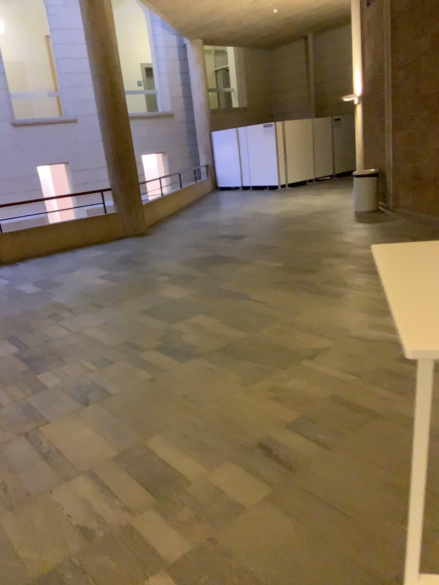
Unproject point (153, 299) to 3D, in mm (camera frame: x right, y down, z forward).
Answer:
(-671, 137, 4977)

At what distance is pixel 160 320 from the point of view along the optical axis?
171 inches

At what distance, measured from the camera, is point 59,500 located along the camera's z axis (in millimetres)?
2168

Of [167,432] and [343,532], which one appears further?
[167,432]

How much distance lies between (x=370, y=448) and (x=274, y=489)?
1.76 ft

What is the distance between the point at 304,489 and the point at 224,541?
16.8 inches

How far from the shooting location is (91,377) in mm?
3377

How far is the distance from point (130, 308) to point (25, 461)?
238cm

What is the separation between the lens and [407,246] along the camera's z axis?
1.08 meters

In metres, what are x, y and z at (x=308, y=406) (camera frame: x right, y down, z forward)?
(0.51, 0.68, 2.72)

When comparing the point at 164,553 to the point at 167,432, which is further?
the point at 167,432

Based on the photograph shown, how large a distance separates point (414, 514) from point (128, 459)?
1527 millimetres

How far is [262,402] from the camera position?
282 cm

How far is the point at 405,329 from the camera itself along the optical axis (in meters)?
0.64

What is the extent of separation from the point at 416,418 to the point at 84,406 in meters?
2.29

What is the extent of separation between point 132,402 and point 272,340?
121 cm

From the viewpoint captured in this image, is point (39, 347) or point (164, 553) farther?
point (39, 347)

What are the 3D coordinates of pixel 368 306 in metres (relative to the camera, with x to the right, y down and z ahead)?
(1.29, 0.17, 4.17)

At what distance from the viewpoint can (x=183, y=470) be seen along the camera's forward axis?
229cm

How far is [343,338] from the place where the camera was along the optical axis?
358 cm

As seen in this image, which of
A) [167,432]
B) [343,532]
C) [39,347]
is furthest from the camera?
[39,347]

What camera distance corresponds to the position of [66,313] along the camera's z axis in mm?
4848

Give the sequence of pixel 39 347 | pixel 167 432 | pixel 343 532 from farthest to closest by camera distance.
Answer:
pixel 39 347, pixel 167 432, pixel 343 532
